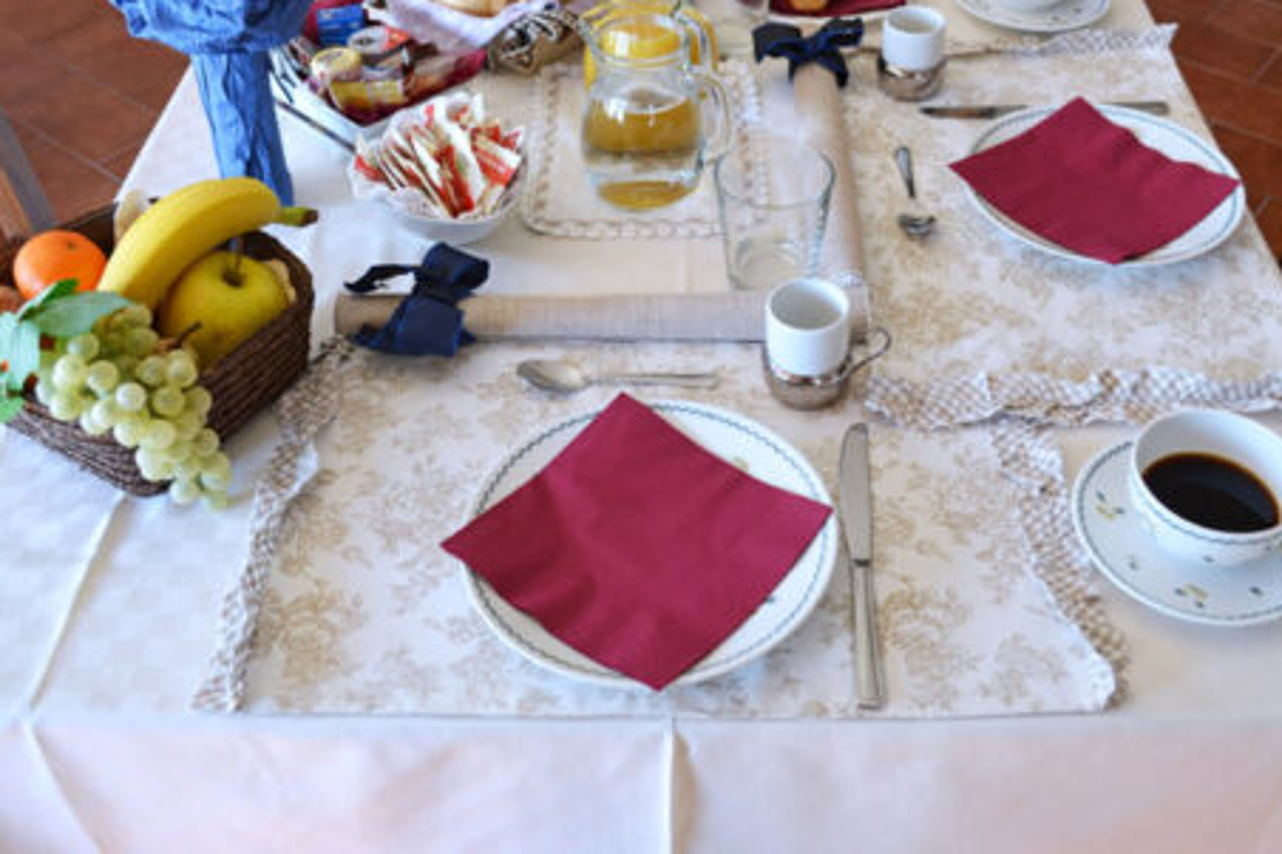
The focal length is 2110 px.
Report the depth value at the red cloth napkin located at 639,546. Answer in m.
1.29

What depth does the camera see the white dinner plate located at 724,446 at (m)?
1.35

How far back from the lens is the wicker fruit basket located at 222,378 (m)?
1.33

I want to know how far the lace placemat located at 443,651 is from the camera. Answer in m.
1.24

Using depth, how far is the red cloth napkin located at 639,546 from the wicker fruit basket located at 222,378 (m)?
0.28

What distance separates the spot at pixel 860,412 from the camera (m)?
1.39

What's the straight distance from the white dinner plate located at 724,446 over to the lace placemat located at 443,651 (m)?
0.23

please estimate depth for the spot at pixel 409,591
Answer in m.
1.27

